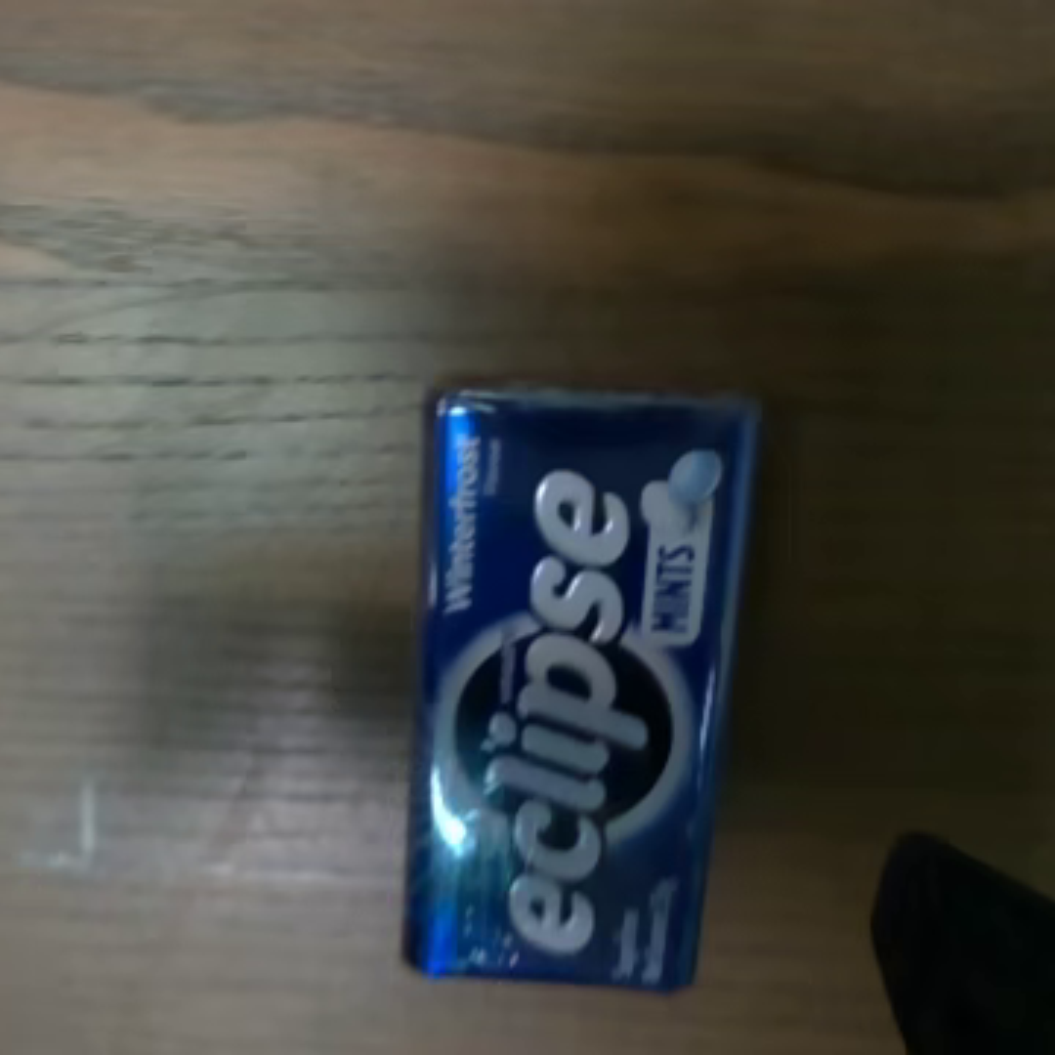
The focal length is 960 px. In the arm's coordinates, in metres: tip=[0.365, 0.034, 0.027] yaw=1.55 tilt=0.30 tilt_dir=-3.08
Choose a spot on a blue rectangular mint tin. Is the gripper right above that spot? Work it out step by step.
Blue rectangular mint tin: at (587, 719)
Where the gripper would land: (436, 743)
Error right in the image ≈ 0.019 m
Error up in the image ≈ 0.004 m
Image right, in the arm's axes = (cos(yaw), sin(yaw)) = (cos(1.55), sin(1.55)) = (0.021, 1.000)
Image up, in the arm's axes = (-sin(yaw), cos(yaw)) = (-1.000, 0.021)
Move = error right × image right + error up × image up = 0.019 × (0.021, 1.000) + 0.004 × (-1.000, 0.021) = (-0.004, 0.019) m
New position = tip + move = (0.365, 0.034) + (-0.004, 0.019) = (0.361, 0.053) m
Distance to move = √((-0.004)² + 0.019²) = 0.019 m
Lined up (within 0.02 m)? 0.019 < 0.02, so yes
